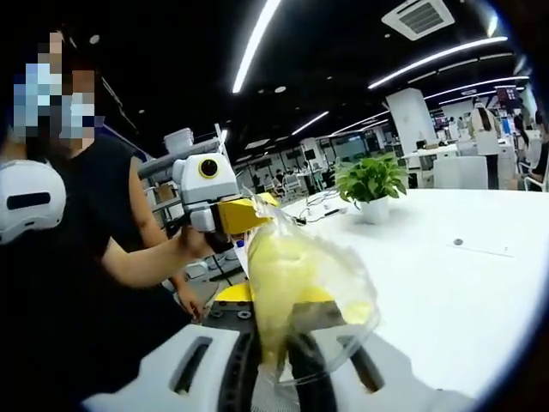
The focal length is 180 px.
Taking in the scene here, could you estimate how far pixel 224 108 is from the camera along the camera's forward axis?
3.094m

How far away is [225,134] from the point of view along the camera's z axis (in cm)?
431.3

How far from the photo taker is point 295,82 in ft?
9.317

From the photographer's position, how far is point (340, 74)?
2705 mm

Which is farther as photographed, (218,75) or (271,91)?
(271,91)

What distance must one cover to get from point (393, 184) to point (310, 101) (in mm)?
3935

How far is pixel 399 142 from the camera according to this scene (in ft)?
13.827

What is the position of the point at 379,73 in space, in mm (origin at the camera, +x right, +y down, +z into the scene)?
(2236, -2807, 2651)

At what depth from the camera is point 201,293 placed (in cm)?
137.7

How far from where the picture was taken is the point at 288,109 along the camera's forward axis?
3990 millimetres

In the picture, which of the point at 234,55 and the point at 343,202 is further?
the point at 234,55

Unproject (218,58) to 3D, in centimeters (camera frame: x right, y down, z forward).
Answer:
(-73.4, -184.9, 167.1)

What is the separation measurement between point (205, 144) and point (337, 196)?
1.618 meters

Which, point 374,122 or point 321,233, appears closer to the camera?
point 321,233

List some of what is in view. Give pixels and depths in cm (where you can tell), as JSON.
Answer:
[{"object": "potted plant", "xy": [371, 184], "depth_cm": 68.3}, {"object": "clear plastic bag", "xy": [304, 296]}]

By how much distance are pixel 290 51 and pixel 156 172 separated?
262.7 centimetres

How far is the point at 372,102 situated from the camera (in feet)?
14.275

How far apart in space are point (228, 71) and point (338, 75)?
2.146 metres
